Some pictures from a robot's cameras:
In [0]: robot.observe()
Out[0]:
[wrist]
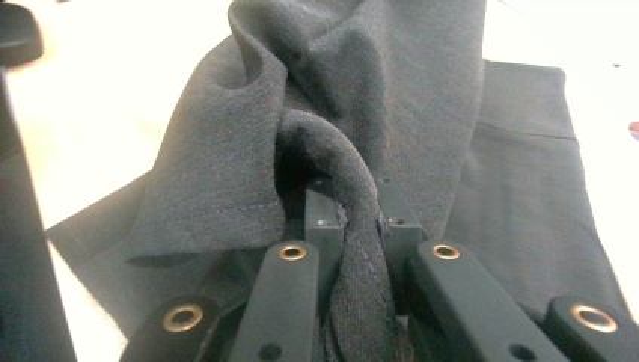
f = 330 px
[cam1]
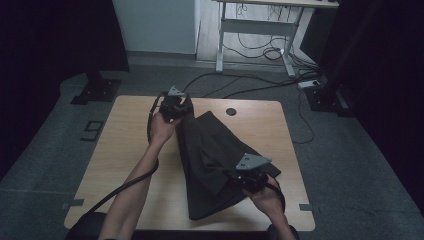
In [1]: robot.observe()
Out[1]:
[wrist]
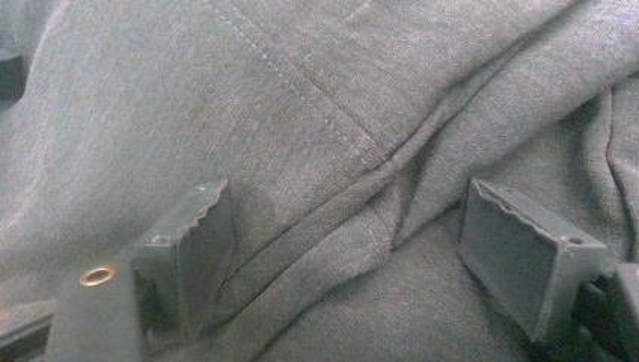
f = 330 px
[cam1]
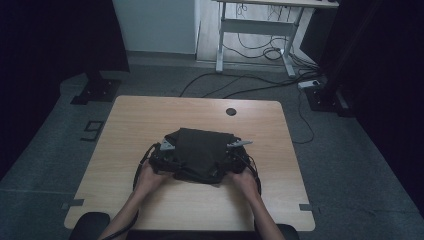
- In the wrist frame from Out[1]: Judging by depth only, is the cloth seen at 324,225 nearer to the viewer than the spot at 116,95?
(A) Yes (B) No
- A
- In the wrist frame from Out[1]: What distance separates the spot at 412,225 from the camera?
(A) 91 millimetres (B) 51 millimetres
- A
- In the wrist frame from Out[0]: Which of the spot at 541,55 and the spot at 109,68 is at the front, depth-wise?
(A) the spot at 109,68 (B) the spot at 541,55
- A
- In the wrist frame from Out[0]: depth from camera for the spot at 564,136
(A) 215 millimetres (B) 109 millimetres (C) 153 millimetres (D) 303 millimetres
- D
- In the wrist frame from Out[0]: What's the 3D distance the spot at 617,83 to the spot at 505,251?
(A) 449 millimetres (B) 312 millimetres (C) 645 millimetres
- B
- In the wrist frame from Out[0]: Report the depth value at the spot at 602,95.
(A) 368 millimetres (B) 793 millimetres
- A
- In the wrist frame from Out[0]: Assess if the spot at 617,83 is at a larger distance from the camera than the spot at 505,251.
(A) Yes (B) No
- A
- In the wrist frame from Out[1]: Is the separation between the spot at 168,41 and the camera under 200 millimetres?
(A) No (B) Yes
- B
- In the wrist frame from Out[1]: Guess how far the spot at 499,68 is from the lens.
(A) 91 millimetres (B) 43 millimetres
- A
